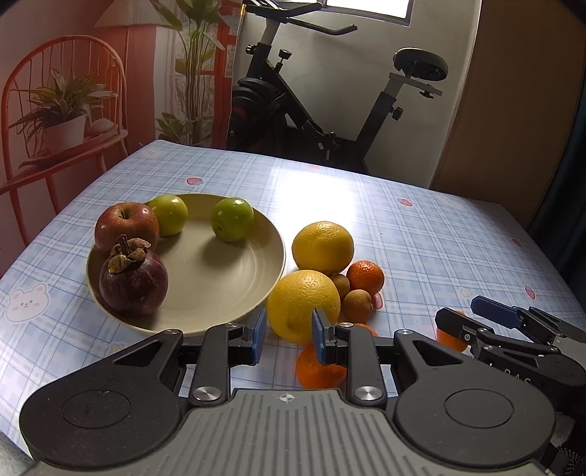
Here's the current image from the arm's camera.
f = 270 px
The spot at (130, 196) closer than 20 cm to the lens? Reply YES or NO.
NO
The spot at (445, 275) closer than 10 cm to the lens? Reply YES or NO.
NO
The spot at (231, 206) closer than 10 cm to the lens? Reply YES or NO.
NO
